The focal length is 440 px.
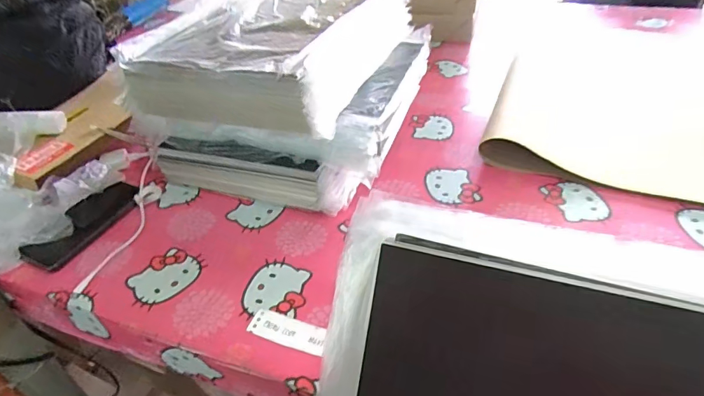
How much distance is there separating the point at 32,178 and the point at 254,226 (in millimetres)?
314

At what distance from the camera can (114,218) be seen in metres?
0.602

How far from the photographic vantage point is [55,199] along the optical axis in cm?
59.5

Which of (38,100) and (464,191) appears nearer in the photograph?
(464,191)

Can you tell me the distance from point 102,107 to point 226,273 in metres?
0.393

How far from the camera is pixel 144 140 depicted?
0.668 m

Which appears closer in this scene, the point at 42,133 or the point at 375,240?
the point at 375,240

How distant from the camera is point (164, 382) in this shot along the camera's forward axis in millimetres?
1041

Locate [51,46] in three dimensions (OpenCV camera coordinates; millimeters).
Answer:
(-494, -248, 698)

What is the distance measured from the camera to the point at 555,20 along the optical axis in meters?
1.116

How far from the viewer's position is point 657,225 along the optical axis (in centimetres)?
55.3

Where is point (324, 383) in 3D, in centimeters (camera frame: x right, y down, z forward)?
(-2.3, 15.5, 36.5)

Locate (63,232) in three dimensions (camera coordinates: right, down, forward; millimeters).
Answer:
(-377, 45, 560)

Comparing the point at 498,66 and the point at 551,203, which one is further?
the point at 498,66

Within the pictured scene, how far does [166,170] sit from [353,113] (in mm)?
308

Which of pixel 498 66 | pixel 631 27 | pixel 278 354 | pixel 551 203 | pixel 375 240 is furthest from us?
pixel 631 27

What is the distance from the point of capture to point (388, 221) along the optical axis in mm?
356

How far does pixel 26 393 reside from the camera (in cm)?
63.6

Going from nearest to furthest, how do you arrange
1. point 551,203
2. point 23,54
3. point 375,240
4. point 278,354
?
point 375,240
point 278,354
point 551,203
point 23,54

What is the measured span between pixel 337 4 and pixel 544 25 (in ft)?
2.136

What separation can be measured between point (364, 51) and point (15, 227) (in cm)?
52.1

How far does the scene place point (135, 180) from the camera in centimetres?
65.6

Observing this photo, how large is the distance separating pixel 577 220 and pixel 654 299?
0.936 feet
